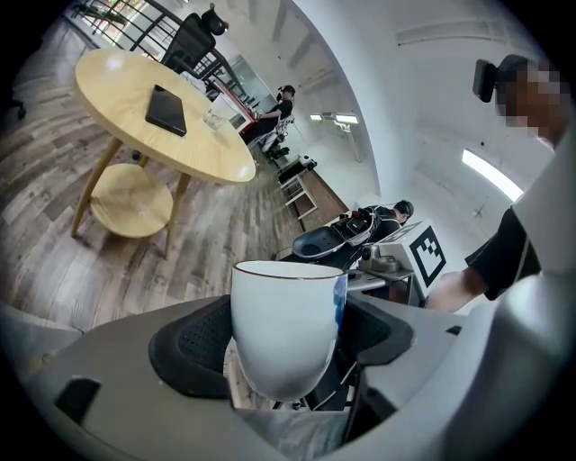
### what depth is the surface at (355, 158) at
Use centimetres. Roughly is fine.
403

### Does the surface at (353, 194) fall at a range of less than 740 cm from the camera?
Yes

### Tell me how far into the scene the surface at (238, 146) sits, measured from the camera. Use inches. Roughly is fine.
17

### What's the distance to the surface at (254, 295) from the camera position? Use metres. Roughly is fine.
0.06

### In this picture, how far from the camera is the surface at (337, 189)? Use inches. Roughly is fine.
150

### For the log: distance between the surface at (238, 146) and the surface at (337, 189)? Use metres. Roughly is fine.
3.85

